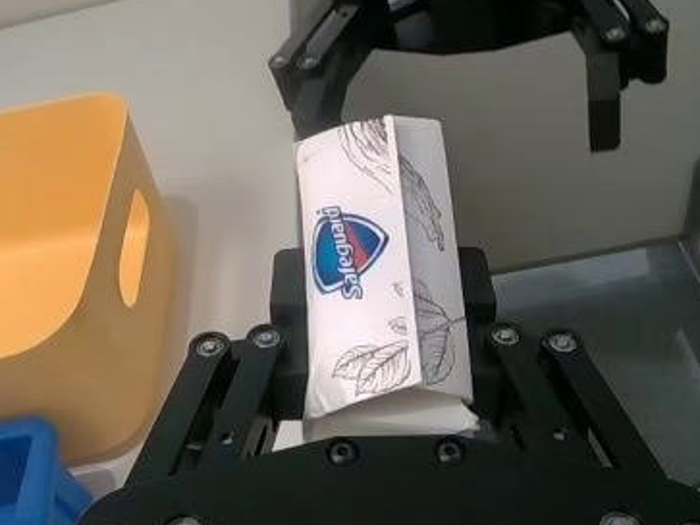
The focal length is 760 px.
what is distance of the spot at pixel (x=531, y=134) to the camera
1) 1.173 metres 2) 0.788 metres 3) 1.745 metres
-> 1)
Which one's nearer, the spot at pixel (x=511, y=290) or the spot at pixel (x=413, y=153)?
1) the spot at pixel (x=413, y=153) 2) the spot at pixel (x=511, y=290)
-> 1)
Find the depth of the spot at pixel (x=579, y=446).
1) 0.134 metres 2) 0.261 metres 3) 0.035 metres 4) 0.069 metres
-> 1)
Please report the distance between the lens and the spot at pixel (x=99, y=95).
1) 0.478 metres 2) 0.240 metres 3) 0.120 metres 4) 0.955 metres
-> 1)
Which of these is closer to the viewer: the spot at pixel (x=577, y=172) or the spot at pixel (x=334, y=138)?
1) the spot at pixel (x=577, y=172) 2) the spot at pixel (x=334, y=138)
-> 2)
